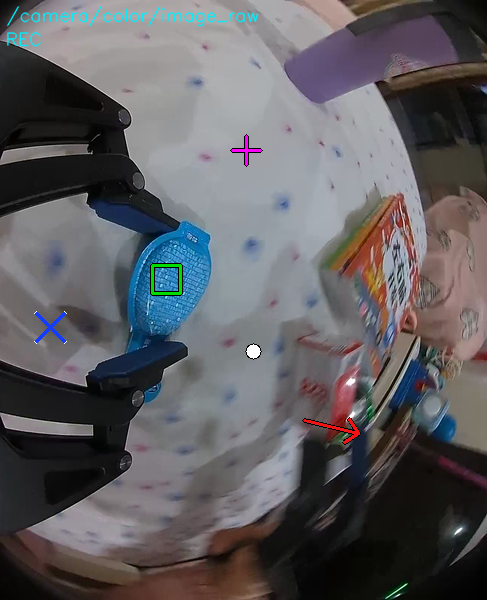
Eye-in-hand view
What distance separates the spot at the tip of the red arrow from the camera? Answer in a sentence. That's 16.2 centimetres.
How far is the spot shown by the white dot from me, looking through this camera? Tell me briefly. Approximately 16.1 centimetres.
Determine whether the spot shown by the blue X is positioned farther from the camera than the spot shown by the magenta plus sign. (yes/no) no
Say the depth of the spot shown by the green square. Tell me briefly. 10.9 centimetres or so.
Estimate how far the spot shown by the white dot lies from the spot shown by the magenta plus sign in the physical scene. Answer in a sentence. The distance is about 14.2 centimetres.
